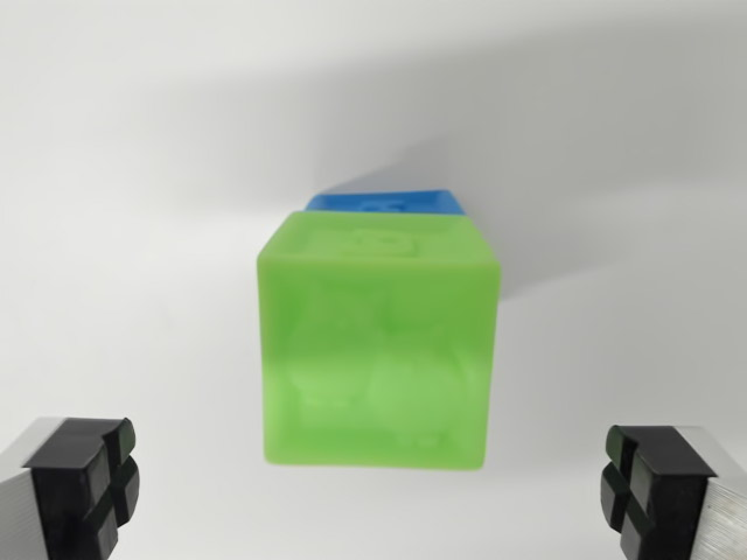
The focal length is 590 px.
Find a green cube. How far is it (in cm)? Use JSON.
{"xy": [379, 302], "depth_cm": 13.4}
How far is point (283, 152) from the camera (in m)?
0.224
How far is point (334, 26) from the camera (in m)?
0.212
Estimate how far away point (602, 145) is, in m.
0.223
